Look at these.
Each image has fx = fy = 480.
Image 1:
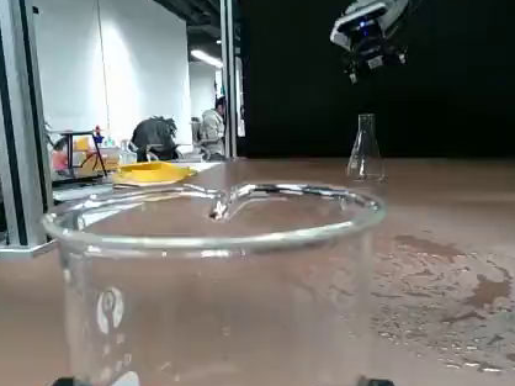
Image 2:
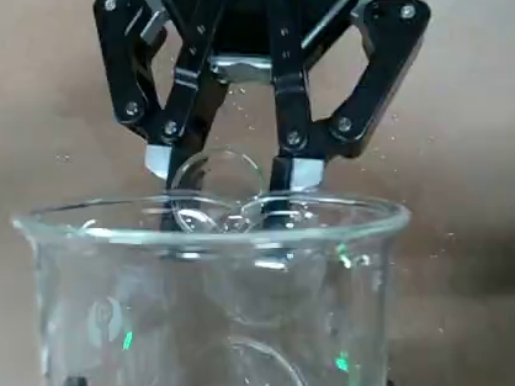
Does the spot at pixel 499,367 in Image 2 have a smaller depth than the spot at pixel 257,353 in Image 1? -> No
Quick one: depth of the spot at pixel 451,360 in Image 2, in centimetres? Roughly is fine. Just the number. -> 30
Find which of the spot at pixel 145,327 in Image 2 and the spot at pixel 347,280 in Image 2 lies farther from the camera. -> spot at pixel 347,280 in Image 2
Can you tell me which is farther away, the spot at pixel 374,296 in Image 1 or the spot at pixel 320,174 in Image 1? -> spot at pixel 320,174 in Image 1
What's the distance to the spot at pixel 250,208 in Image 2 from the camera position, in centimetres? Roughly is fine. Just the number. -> 19
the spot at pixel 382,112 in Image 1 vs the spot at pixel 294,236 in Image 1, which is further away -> spot at pixel 382,112 in Image 1
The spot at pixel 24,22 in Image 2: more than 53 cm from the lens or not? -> No
